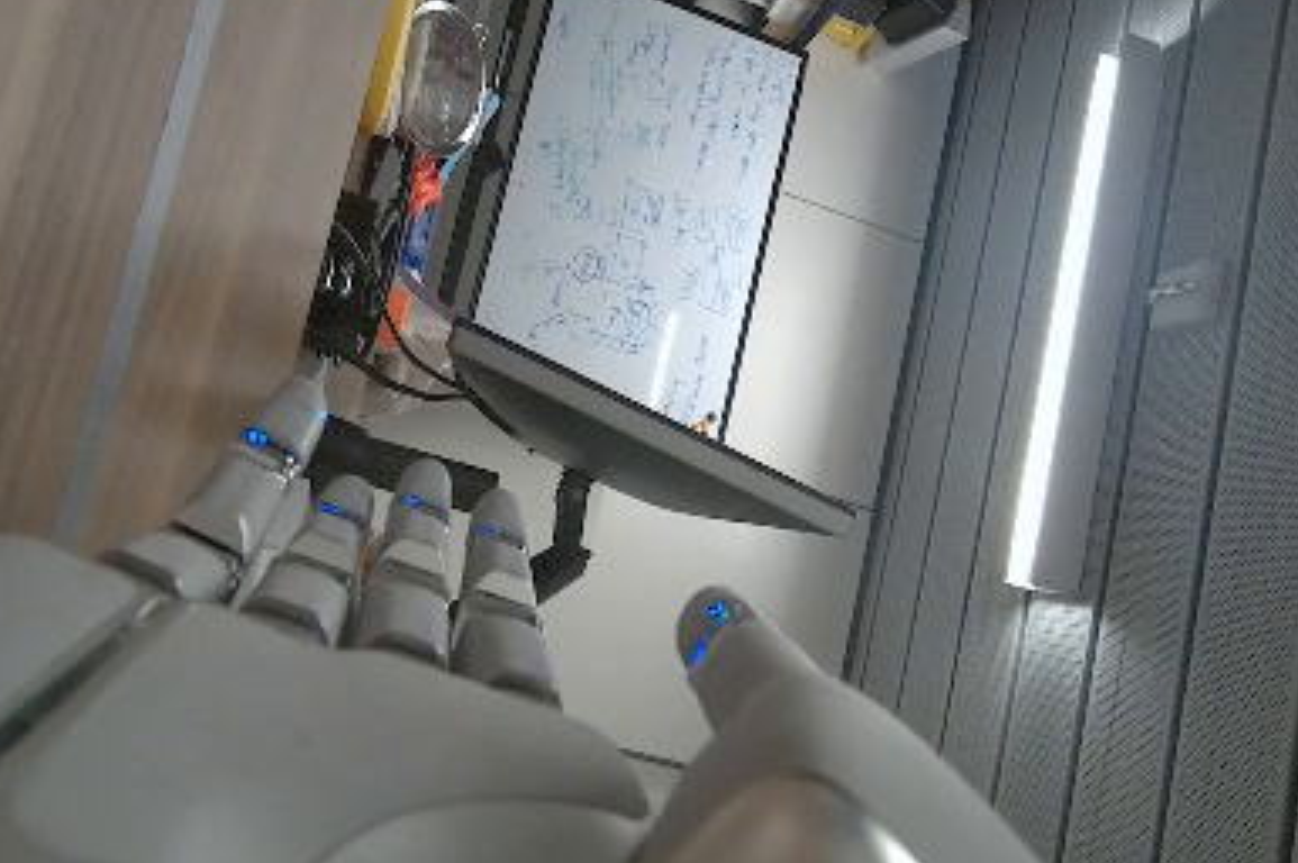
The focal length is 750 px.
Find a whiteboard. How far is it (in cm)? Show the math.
Position in the image: (625, 247)
Edges: (513, 168), (762, 230)
Size in pixels = sqrt((762 - 513)^2 + (230 - 168)^2) = 257 px
Real size: about 73.9 cm
Depth = focal length * real size / size in pixels = 750 * 73.9 / 257 = 215.7 cm
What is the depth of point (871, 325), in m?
2.44
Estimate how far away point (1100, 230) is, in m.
1.72
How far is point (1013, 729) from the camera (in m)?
1.71
